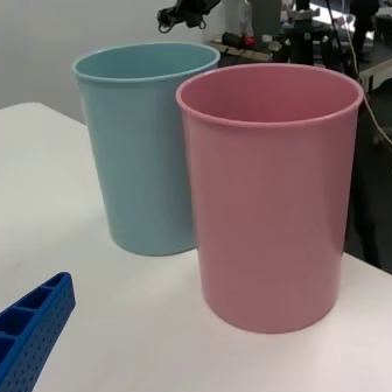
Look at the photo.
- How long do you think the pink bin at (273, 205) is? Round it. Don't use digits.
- Twenty-seven centimetres
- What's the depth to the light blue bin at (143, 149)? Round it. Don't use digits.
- Forty-eight centimetres
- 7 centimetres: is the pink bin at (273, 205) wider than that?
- Yes
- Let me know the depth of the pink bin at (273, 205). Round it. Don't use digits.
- Thirty-seven centimetres
